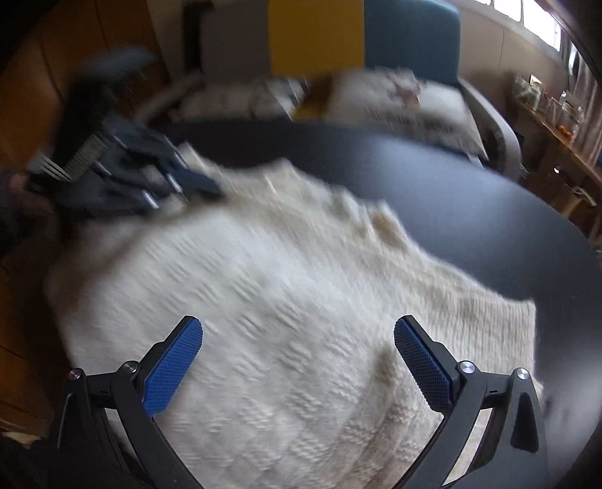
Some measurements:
At what distance from the camera does the point at (362, 277) appear? 15.5cm
How far is it from the point at (357, 301) over to the point at (362, 277)? 1.9cm
From this vantage point, how far off is the point at (175, 127)? 39.4cm
Nearer to camera: the point at (437, 356), or the point at (322, 68)? The point at (437, 356)
Tell me the distance between the camera and the point at (212, 219). 18.6cm
Distance of the point at (322, 68) relative to the point at (349, 182)? 78.2cm
